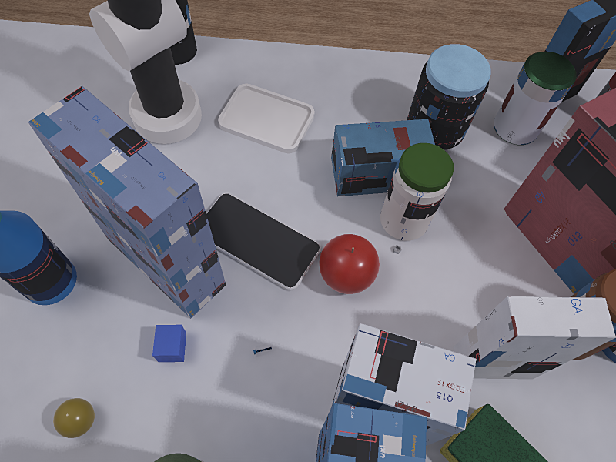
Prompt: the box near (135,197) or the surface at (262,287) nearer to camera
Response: box near (135,197)

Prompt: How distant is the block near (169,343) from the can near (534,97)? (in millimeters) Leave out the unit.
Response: 543

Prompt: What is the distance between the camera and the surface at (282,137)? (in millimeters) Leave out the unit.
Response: 750

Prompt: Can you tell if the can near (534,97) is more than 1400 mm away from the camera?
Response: No

